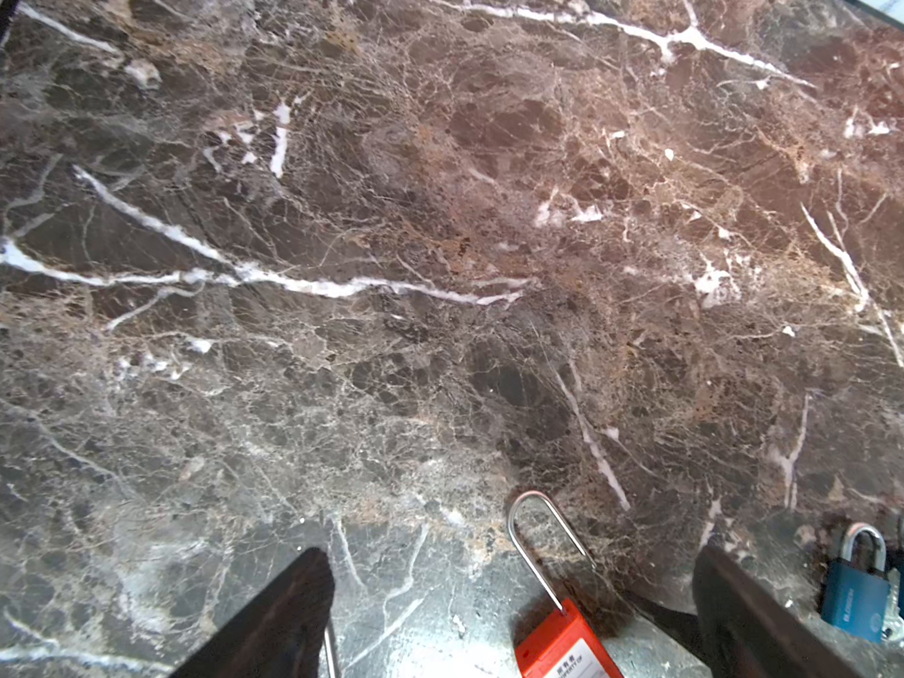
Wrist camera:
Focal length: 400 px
As viewed from the wrist camera, by how much is the blue padlock near [856, 593] above or below the gripper's line? Roughly is fine.
6 inches down.
if the hand moves 5 inches straight ahead, does it still fall short of the blue padlock near [856, 593]
True or false?
False.
does the gripper need to shift right to line up with the blue padlock near [856, 593]
True or false?
True.
How far is the shackle near [529, 494] beyond where the jaws currently end, along the gripper axis? Roughly is fine.
4 inches.
Is the robot's tool lined up with the shackle near [529, 494], allowing 2 inches of error? True or false?
False.
